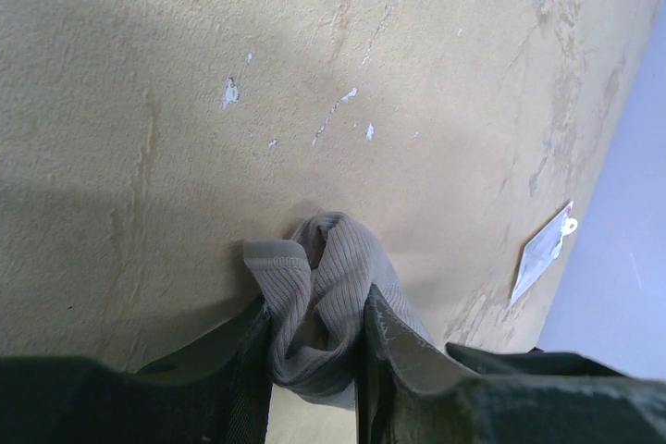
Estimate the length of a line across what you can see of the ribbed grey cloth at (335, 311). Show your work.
Real size ≈ 5.9 cm
Endpoints: (303, 222), (355, 367)
Size in the image = √((355 - 303)² + (367 - 222)²) = 154 px
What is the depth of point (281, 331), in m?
0.13
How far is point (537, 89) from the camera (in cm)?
31.4
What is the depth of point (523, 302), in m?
0.51
